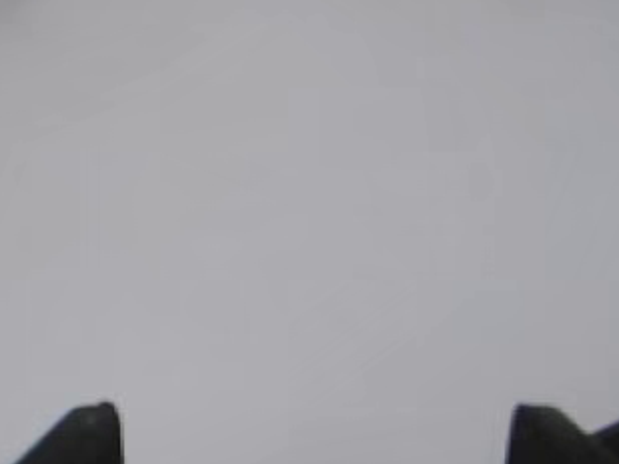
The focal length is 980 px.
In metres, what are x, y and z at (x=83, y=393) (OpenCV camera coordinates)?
(-0.081, 0.058, 0.352)

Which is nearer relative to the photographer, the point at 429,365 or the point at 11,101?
the point at 429,365

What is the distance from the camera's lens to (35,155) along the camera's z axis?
40.4 centimetres

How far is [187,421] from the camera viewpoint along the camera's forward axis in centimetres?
34.8

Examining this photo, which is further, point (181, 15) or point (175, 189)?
point (181, 15)

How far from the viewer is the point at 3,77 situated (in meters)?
0.425

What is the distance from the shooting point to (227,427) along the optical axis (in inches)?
13.67

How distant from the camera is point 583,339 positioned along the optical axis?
36.7 cm

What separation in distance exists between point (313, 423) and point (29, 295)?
11.8cm

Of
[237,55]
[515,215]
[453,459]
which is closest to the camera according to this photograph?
[453,459]

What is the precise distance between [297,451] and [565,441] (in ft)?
0.804

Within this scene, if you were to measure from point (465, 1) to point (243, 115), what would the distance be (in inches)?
4.72

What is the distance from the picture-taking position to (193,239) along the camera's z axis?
386mm

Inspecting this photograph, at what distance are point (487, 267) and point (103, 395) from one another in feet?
0.500

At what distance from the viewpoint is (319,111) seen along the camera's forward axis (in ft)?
1.375

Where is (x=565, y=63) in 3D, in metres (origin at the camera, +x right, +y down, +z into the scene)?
(0.113, -0.074, 0.435)

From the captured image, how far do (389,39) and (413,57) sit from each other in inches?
0.57

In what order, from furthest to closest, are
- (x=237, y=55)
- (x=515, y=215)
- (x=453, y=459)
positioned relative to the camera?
(x=237, y=55)
(x=515, y=215)
(x=453, y=459)

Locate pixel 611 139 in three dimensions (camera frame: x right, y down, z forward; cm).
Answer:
(12.6, -3.9, 41.4)

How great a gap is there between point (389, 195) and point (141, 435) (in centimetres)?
13.6

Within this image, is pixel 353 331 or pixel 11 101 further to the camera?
pixel 11 101

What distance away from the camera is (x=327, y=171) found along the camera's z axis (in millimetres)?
403

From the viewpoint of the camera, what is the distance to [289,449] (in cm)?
34.4
